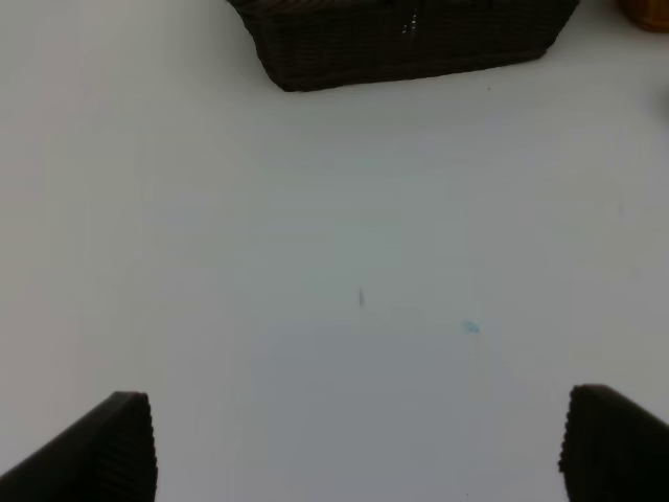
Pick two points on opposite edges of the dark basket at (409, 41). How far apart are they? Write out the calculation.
True size ≈ 24.7 cm
Edges: (255, 46), (550, 46)
Size in pixels = 550 - 255 = 295 px
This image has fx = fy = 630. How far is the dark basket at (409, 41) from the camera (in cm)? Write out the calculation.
Depth = focal length * true size / size in pixels = 630 * 24.7 / 295 = 52.7 cm
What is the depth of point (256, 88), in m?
0.534
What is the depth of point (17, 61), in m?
0.555
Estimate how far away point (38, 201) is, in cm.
46.2
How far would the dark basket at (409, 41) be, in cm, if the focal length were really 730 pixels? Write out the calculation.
Depth = focal length * true size / size in pixels = 730 * 24.7 / 295 = 61.1 cm
